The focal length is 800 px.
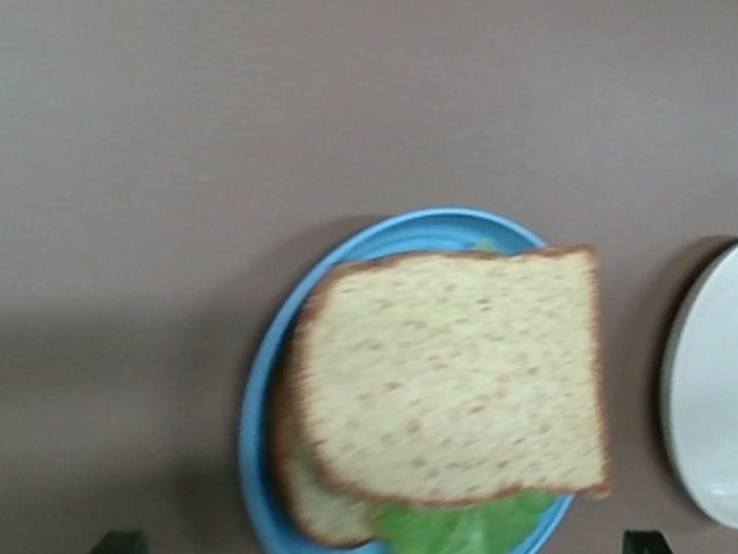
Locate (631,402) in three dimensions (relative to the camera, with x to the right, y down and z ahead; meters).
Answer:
(0.162, 0.077, 0.485)

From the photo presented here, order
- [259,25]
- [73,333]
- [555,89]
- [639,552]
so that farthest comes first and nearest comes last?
[555,89], [259,25], [73,333], [639,552]

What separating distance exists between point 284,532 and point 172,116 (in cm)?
18.9

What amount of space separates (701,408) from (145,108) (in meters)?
0.385

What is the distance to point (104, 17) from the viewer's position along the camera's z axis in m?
0.323

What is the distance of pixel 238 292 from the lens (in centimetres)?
36.3

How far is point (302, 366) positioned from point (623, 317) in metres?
0.226

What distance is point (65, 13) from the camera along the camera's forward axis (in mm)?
317

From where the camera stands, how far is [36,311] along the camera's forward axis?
0.323 meters

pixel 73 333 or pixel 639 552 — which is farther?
pixel 73 333

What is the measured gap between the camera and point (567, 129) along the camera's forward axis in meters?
0.442

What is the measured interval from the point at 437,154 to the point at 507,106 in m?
0.052

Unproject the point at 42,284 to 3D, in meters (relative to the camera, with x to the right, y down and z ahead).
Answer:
(-0.126, 0.002, 0.323)

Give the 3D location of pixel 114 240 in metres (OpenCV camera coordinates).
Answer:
(-0.102, -0.015, 0.334)

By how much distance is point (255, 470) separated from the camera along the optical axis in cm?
35.3

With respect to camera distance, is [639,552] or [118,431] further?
[118,431]

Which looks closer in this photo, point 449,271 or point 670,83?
point 449,271

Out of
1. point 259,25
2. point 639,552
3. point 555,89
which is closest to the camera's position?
point 639,552

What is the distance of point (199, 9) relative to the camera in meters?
0.340

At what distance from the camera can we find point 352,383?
13.61 inches

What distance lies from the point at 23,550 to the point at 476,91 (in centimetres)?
29.0

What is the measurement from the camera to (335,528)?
37.2cm

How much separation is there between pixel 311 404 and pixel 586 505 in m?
0.221
